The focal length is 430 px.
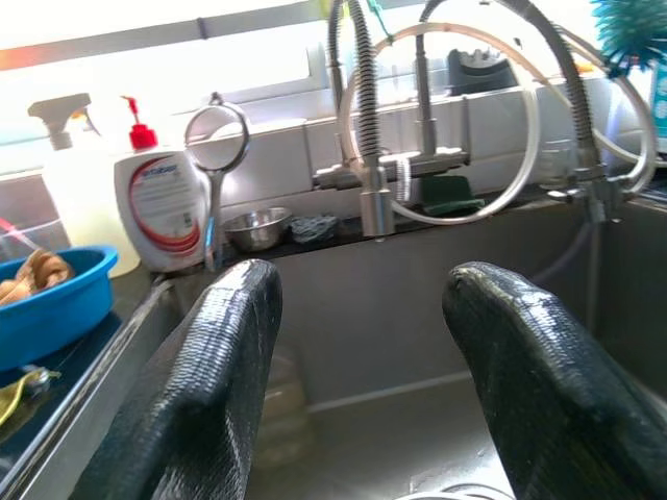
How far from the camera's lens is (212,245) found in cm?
47.2

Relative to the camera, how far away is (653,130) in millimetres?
396

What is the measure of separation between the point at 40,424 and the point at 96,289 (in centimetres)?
12.4

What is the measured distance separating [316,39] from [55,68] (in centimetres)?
31.2

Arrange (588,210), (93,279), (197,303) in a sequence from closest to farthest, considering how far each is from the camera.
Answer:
(197,303), (93,279), (588,210)

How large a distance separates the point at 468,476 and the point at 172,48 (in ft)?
1.88

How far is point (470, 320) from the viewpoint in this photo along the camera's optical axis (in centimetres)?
8.9

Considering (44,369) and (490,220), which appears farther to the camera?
(490,220)

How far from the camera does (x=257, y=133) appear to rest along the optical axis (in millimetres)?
496

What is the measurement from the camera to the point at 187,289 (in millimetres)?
471

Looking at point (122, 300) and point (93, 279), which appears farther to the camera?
point (122, 300)

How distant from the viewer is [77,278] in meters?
0.32

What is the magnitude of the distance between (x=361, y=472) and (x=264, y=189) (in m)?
0.34

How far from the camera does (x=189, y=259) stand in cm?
46.2

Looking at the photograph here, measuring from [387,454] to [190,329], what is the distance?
46.9 centimetres

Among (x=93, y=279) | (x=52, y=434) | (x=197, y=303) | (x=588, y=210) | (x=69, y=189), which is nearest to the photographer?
(x=197, y=303)

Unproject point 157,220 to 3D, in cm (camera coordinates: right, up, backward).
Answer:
(-19.3, 2.9, -44.8)

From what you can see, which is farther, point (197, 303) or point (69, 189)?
point (69, 189)

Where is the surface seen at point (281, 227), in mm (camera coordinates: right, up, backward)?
(-63, 23, -481)

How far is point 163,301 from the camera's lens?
0.43 metres

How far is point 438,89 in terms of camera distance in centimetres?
55.7

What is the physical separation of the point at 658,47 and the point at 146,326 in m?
0.52

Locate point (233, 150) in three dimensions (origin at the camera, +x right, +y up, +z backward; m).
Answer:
(-0.119, 0.113, -0.483)
